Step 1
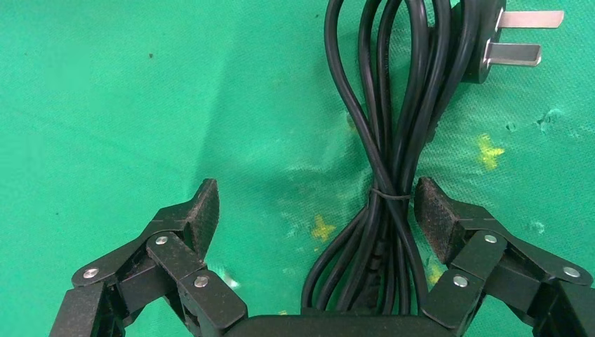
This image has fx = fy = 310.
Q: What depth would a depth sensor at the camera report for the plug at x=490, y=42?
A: approximately 116 mm
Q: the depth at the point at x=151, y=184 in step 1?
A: approximately 195 mm
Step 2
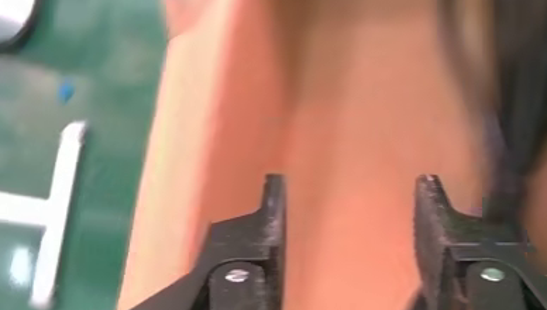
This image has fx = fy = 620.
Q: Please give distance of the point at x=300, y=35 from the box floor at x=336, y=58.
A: approximately 26 mm
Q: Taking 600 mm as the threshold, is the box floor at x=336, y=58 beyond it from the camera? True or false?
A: false
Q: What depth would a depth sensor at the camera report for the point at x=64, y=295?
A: approximately 1280 mm
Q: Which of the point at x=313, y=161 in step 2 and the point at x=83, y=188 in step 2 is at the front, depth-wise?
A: the point at x=313, y=161 in step 2
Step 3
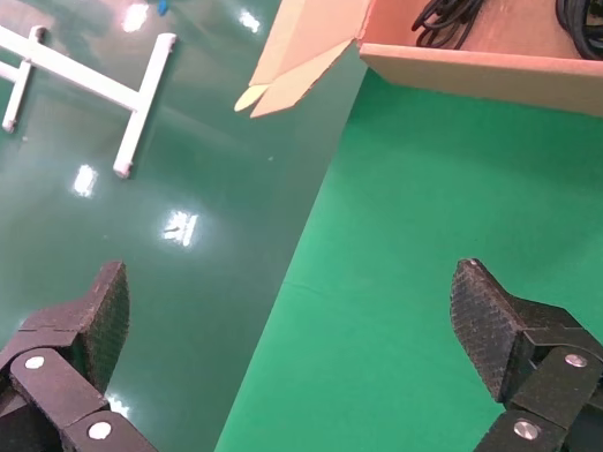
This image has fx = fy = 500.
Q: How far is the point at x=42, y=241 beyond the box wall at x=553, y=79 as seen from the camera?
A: approximately 1323 mm
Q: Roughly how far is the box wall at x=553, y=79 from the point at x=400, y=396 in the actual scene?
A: approximately 191 mm
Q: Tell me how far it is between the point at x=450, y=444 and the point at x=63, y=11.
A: approximately 1998 mm
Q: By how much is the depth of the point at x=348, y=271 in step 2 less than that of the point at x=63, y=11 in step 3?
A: 1497 mm
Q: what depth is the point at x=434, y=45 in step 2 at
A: approximately 288 mm
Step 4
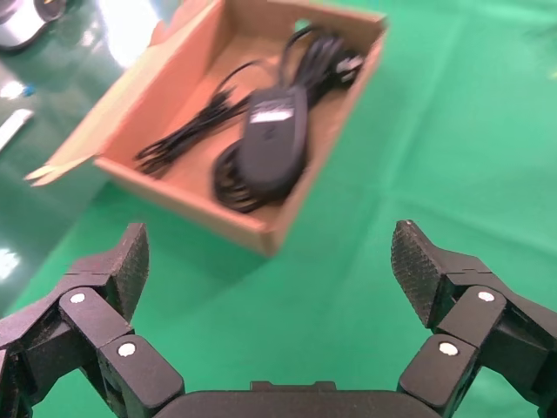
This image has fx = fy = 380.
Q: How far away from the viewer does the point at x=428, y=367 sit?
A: approximately 83 mm
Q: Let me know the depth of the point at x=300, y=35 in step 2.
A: approximately 337 mm
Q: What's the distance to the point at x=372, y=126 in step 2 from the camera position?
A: approximately 300 mm
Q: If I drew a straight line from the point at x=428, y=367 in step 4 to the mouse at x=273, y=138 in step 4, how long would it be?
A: approximately 268 mm
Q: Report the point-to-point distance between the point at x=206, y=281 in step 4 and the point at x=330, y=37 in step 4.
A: approximately 278 mm
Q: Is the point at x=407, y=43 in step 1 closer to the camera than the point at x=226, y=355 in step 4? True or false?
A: true
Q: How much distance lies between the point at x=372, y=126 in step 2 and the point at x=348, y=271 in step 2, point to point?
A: approximately 72 mm
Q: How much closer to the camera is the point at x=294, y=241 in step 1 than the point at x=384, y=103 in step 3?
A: 175 mm
